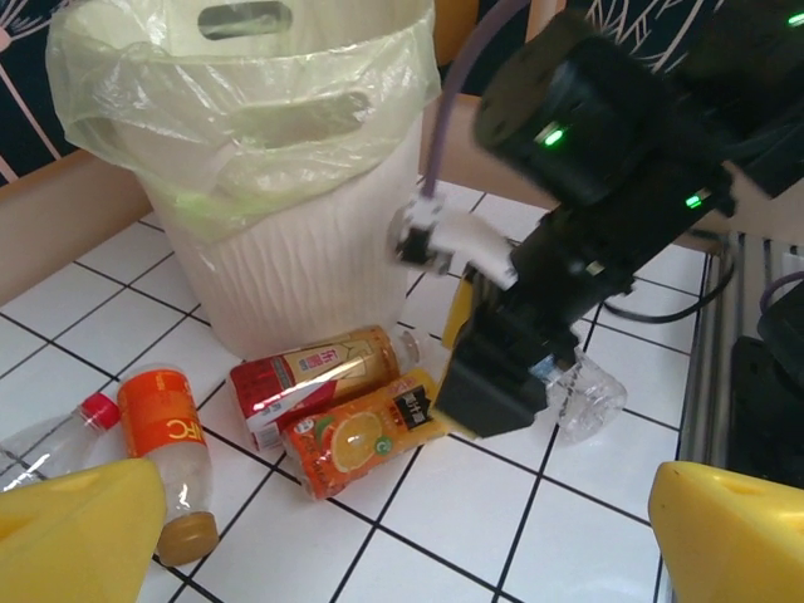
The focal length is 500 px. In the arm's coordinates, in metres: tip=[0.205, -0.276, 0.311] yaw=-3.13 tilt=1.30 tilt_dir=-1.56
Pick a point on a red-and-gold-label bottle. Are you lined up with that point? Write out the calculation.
Red-and-gold-label bottle: at (315, 377)
Spot straight below the gripper: below the picture
Offset right in the picture ≈ -0.073 m
Offset up in the picture ≈ 0.216 m
Picture right, in the arm's axes = (cos(yaw), sin(yaw)) = (cos(-3.13), sin(-3.13)) = (-1.000, -0.012)
Picture up, in the arm's axes = (-sin(yaw), cos(yaw)) = (0.012, -1.000)
Move = offset right * picture right + offset up * picture up = -0.073 * (-1.000, -0.012) + 0.216 * (0.012, -1.000) = (0.076, -0.215) m
Goal = tip + move = (0.205, -0.276) + (0.076, -0.215) = (0.281, -0.491) m
Distance to move = sqrt(0.076^2 + (-0.215)^2) = 0.228 m
Lined up (within 0.02 m)? 0.228 >= 0.02, so no
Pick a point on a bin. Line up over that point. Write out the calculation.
Bin: at (315, 215)
Spot straight below the gripper: below the picture
Offset right in the picture ≈ -0.065 m
Offset up in the picture ≈ 0.263 m
Picture right, in the arm's axes = (cos(yaw), sin(yaw)) = (cos(-3.13), sin(-3.13)) = (-1.000, -0.012)
Picture up, in the arm's axes = (-sin(yaw), cos(yaw)) = (0.012, -1.000)
Move = offset right * picture right + offset up * picture up = -0.065 * (-1.000, -0.012) + 0.263 * (0.012, -1.000) = (0.068, -0.262) m
Goal = tip + move = (0.205, -0.276) + (0.068, -0.262) = (0.273, -0.538) m
Distance to move = sqrt(0.068^2 + (-0.262)^2) = 0.271 m
Lined up already (within 0.02 m)? 0.271 >= 0.02, so no
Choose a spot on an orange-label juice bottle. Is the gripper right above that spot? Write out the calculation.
Orange-label juice bottle: at (358, 441)
Spot straight below the gripper: below the picture
Offset right in the picture ≈ -0.034 m
Offset up in the picture ≈ 0.163 m
Picture right, in the arm's axes = (cos(yaw), sin(yaw)) = (cos(-3.13), sin(-3.13)) = (-1.000, -0.012)
Picture up, in the arm's axes = (-sin(yaw), cos(yaw)) = (0.012, -1.000)
Move = offset right * picture right + offset up * picture up = -0.034 * (-1.000, -0.012) + 0.163 * (0.012, -1.000) = (0.036, -0.163) m
Goal = tip + move = (0.205, -0.276) + (0.036, -0.163) = (0.241, -0.439) m
Distance to move = sqrt(0.036^2 + (-0.163)^2) = 0.167 m
Lined up (within 0.02 m)? 0.167 >= 0.02, so no
